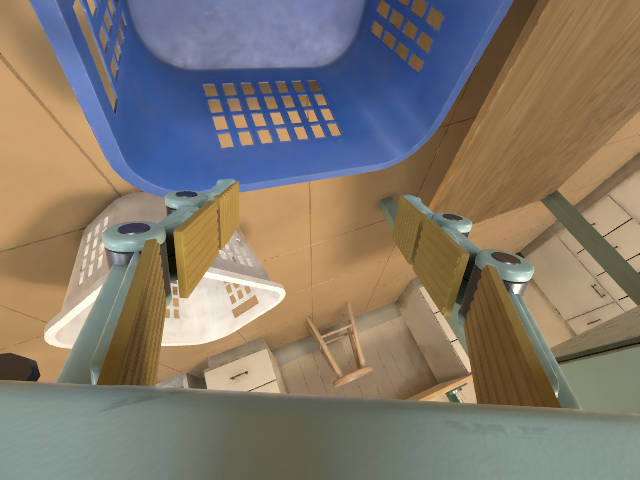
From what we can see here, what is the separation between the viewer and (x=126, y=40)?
44.6 centimetres

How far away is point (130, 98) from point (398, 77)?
447 mm

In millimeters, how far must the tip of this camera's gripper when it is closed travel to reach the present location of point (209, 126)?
419

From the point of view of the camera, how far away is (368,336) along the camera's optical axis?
2686 millimetres

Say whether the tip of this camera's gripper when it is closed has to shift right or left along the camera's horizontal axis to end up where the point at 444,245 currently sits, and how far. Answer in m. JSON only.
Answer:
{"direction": "right", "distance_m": 0.058}

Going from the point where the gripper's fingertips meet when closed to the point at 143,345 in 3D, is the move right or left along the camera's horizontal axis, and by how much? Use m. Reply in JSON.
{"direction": "left", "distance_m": 0.044}

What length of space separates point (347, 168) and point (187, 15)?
1.165 ft

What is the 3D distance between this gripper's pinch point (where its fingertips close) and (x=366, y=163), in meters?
0.41

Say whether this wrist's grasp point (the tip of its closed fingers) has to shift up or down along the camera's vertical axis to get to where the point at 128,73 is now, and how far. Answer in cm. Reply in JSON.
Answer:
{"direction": "up", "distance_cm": 22.0}

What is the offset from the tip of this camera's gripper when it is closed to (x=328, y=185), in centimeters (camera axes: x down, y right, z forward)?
(-16.5, 2.8, 82.4)

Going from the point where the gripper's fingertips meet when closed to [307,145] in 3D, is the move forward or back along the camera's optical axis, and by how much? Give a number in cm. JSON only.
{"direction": "forward", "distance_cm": 36.5}

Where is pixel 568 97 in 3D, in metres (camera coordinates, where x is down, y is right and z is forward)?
(-0.327, 0.570, 0.720)

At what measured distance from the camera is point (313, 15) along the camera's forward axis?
0.57 meters

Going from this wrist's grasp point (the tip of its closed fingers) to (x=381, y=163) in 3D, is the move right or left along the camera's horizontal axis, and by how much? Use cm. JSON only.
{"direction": "right", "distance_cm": 11.6}

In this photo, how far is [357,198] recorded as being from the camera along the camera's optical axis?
45.52 inches

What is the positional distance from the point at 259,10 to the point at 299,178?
0.966 feet

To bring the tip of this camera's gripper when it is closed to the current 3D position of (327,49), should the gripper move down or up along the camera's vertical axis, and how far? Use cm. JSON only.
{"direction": "up", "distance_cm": 37.5}

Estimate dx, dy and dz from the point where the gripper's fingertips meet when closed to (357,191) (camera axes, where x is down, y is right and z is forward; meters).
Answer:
(-0.160, 0.134, 0.918)

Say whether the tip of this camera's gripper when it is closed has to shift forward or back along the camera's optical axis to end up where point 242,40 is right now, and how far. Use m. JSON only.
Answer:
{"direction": "forward", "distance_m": 0.365}

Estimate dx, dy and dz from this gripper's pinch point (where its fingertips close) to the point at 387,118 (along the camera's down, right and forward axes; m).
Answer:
(-0.224, 0.132, 0.411)
